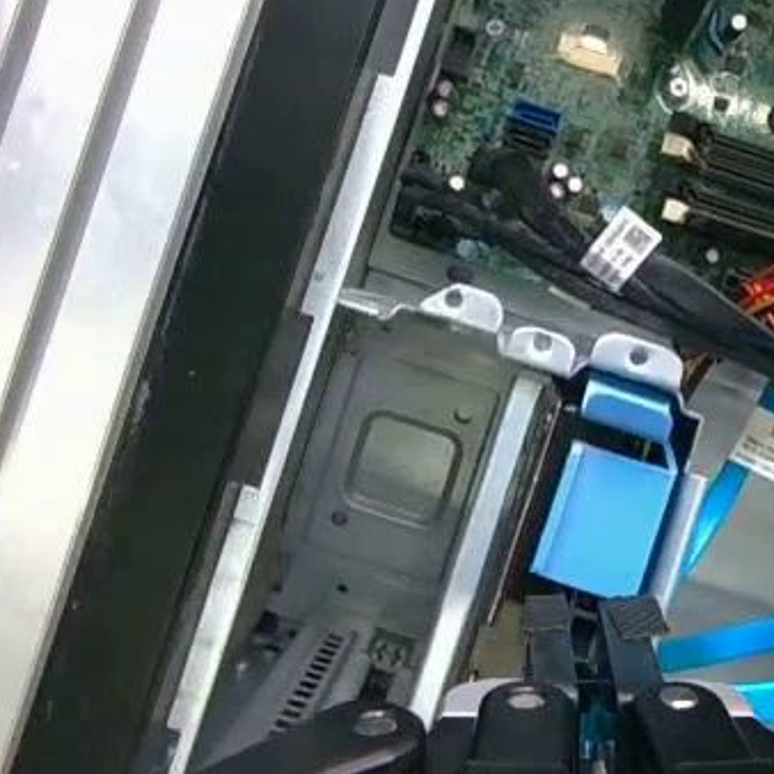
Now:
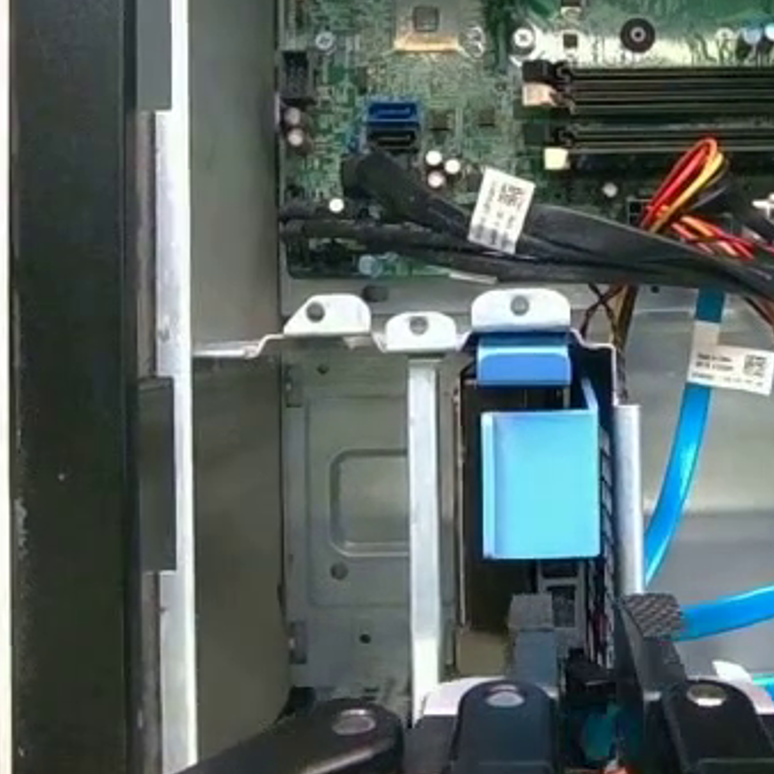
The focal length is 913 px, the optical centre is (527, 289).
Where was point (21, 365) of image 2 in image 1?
[189, 262]
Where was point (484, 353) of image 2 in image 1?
[594, 389]
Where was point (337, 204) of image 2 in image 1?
[458, 183]
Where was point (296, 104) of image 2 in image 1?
[450, 77]
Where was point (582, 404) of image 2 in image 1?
[662, 462]
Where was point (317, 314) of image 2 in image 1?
[454, 301]
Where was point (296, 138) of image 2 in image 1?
[440, 109]
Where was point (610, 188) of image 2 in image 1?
[712, 254]
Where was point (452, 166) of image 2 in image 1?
[574, 183]
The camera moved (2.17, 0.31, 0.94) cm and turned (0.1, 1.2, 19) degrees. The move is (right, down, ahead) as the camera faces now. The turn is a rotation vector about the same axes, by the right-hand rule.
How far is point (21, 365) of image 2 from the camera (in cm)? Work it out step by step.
In image 1: (189, 262)
Lens distortion: small
Corrected for the turn = (189, 262) rotated by (-0.1, -1.2, -19) degrees = (177, 379)
Parallax in x = 177 − 21 = 156 px
Pixels from centre = 177 − 527 = -350 px
Depth = (focal length × move right − pixels from centre × move ahead) / parallax = (913 × 2.17 − (-350) × 0.94) / 156 = (1981.21 − (-329)) / 156 = 2310.21 / 156 = 14.8 cm
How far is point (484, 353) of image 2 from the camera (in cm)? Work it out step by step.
In image 1: (594, 389)
Lens distortion: small
Corrected for the turn = (594, 389) rotated by (-0.1, -1.2, -19) degrees = (604, 366)
Parallax in x = 604 − 484 = 120 px
Pixels from centre = 604 − 527 = 77 px
Depth = (focal length × move right − pixels from centre × move ahead) / parallax = (913 × 2.17 − 77 × 0.94) / 120 = (1981.21 − 72.38) / 120 = 1908.83 / 120 = 15.9 cm
